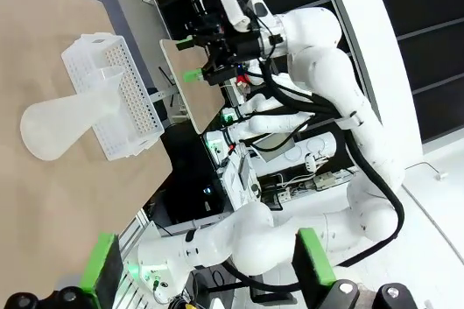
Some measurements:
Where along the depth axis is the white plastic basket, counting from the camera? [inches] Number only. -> 33.9
